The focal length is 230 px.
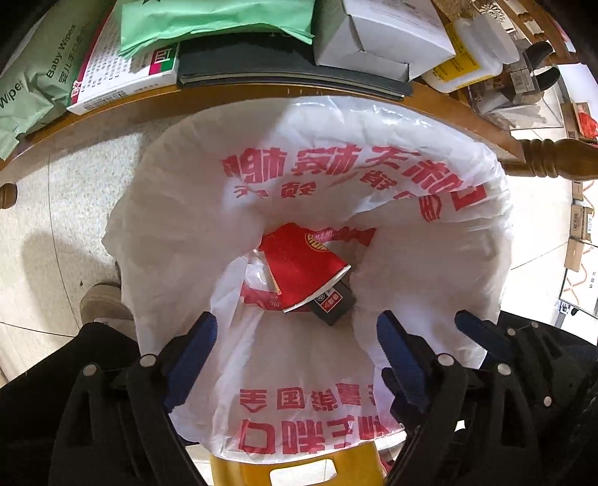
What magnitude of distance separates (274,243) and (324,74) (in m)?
0.187

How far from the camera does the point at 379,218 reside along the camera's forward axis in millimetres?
236

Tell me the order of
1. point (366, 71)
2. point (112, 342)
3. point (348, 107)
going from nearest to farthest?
point (348, 107) < point (366, 71) < point (112, 342)

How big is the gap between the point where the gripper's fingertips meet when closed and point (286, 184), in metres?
0.078

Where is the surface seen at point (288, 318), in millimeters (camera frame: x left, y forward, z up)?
(10, 279, -83)

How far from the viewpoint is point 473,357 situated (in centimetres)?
12.8

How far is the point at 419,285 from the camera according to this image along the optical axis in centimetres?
18.8

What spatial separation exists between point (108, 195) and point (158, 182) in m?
0.288

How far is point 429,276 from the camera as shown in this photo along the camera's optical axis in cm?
17.6

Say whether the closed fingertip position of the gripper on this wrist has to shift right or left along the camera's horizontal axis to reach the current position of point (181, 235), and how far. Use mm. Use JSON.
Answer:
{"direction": "left", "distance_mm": 50}

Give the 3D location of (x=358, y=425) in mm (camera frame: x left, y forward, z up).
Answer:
(-52, 146, -145)

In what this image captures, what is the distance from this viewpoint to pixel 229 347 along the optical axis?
0.177 metres

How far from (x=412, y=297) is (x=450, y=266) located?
0.170 ft

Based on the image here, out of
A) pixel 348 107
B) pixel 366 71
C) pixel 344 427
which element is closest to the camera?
pixel 348 107

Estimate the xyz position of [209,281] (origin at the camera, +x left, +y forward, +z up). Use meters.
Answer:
(0.048, 0.120, -0.016)

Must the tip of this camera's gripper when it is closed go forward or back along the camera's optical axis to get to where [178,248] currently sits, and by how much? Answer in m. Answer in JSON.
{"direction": "back", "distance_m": 0.040}

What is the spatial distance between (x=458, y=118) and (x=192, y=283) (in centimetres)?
23.8

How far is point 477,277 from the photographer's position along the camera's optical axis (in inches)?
5.16

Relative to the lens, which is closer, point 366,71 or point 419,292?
point 366,71

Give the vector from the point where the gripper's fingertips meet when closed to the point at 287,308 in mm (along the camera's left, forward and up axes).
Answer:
(10, 132, -32)

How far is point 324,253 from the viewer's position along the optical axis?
0.819ft

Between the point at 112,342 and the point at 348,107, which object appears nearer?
the point at 348,107

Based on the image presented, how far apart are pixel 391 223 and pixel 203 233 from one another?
188 mm

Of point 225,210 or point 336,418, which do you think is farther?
point 336,418

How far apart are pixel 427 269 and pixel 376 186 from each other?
0.087m

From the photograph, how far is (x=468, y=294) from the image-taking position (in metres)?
0.138

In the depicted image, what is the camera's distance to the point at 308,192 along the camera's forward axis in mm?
162
